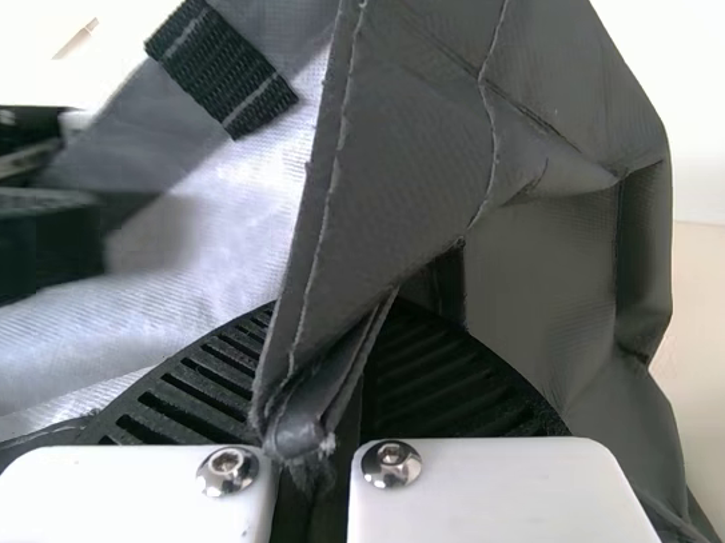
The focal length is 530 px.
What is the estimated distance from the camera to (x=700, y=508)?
1.009 feet

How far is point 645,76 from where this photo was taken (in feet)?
1.104

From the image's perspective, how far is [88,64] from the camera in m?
0.933

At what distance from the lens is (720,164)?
0.360 m

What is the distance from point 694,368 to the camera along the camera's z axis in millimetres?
355

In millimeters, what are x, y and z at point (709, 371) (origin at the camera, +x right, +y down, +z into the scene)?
(238, 69, 348)

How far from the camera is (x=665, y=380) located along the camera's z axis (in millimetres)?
361

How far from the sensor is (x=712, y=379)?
345mm

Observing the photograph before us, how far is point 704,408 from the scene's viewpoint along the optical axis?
33.7 cm

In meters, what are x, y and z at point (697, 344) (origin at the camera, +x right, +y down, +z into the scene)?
(0.238, 0.052, 0.363)

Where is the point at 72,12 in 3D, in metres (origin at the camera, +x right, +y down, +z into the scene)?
(-0.487, -0.436, 0.888)

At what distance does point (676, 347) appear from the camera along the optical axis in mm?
370
